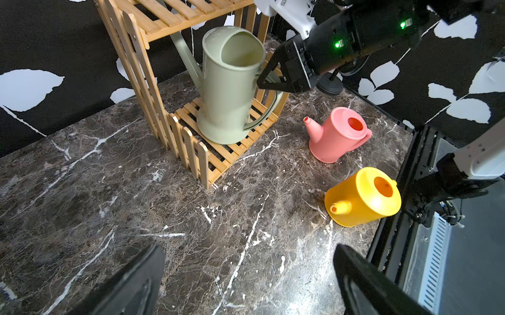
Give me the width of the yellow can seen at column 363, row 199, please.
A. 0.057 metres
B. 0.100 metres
B. 0.100 metres
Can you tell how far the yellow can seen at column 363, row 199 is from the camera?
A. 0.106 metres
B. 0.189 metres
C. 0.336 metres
C. 0.336 metres
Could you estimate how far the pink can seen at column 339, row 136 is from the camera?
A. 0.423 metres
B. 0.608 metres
A. 0.423 metres
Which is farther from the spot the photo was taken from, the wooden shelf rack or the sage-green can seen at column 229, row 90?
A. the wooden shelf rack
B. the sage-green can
B. the sage-green can
